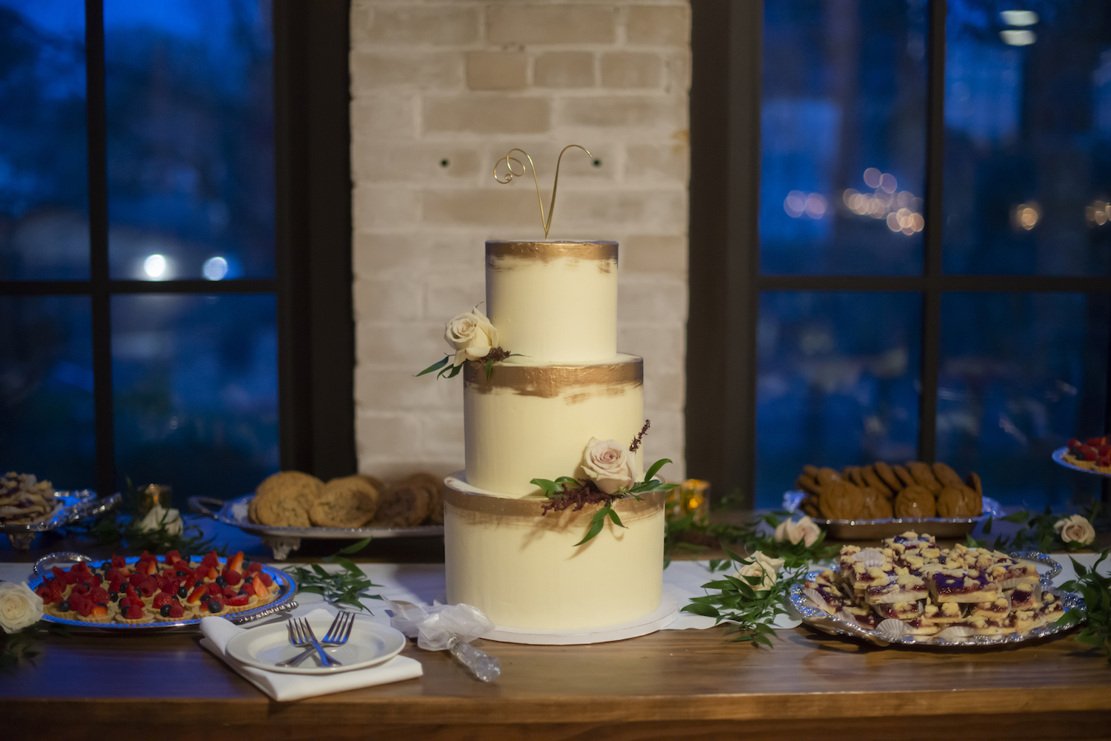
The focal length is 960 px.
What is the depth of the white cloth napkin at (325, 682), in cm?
116.0
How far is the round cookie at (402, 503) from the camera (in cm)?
182.7
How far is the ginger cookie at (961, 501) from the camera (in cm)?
183.8
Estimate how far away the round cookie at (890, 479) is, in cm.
190.2
